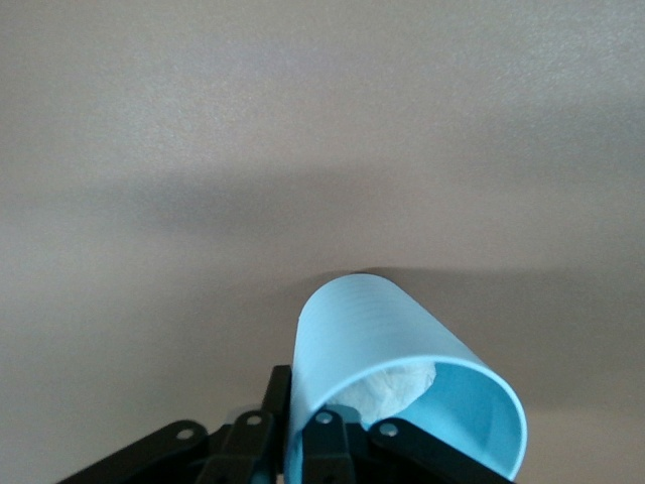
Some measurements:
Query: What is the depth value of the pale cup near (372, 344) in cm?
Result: 12.5 centimeters.
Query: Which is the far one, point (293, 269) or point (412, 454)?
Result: Point (293, 269).
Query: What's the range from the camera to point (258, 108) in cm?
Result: 17.1 centimeters.
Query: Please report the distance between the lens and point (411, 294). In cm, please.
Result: 18.4 centimeters.
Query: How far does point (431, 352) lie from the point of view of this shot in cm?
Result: 12.0 centimeters.
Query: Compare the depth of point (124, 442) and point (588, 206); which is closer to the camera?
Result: Point (588, 206).
